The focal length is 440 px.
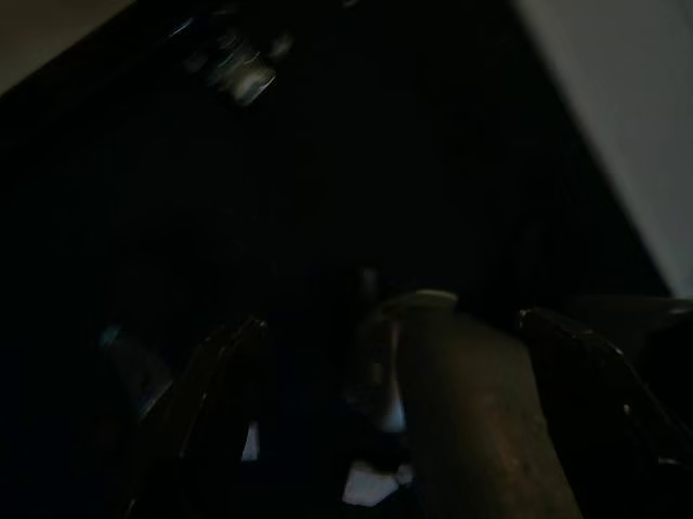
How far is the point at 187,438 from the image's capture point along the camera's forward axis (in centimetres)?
6.9

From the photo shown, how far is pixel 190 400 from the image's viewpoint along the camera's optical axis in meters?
0.075

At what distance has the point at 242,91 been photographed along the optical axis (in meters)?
0.564

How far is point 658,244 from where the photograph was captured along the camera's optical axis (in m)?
0.708

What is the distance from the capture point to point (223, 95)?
56.2 cm

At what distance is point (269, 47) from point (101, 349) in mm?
470

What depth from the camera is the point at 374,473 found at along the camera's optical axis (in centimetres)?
70.5

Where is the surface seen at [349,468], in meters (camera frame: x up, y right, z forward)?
(-0.335, -0.002, 0.699)

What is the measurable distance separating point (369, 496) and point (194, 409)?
73.5 cm

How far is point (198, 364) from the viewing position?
0.085m

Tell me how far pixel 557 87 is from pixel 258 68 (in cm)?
41.5

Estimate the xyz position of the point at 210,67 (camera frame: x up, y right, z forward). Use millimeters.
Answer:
(240, -176, 552)

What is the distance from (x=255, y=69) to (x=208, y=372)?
1.815ft

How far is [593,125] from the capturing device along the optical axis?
63.9 centimetres

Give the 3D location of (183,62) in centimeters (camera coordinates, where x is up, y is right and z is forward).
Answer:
(24.4, -20.8, 54.6)

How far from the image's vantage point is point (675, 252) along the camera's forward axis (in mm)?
726
